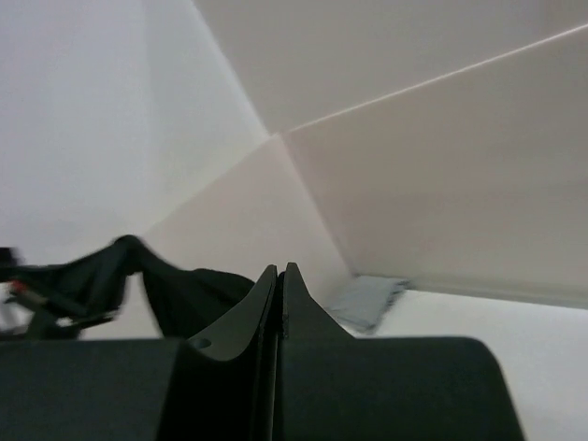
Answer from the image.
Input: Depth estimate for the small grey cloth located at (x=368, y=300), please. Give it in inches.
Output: 41.3
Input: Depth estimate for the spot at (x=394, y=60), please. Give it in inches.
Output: 28.6
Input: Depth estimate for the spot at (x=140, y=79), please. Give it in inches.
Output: 33.1
